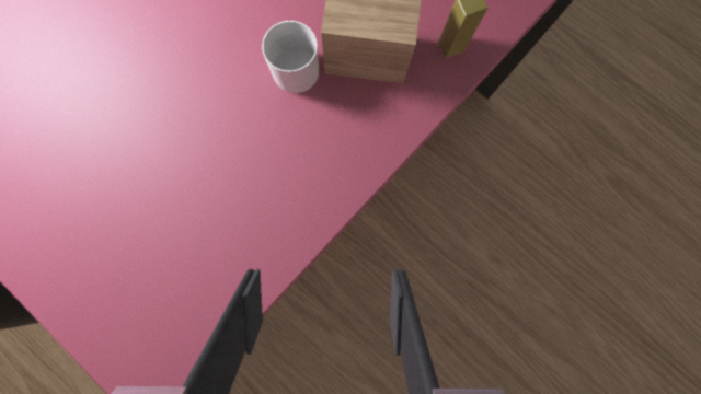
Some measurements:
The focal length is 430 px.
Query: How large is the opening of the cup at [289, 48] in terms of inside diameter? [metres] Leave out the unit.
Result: 0.060
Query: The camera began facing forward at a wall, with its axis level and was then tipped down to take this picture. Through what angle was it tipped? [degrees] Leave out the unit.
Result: 81
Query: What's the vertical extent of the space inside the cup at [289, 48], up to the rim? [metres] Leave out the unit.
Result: 0.059
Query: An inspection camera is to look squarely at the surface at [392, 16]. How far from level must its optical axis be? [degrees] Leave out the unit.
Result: 90
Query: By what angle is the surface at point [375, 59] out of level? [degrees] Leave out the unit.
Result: 90
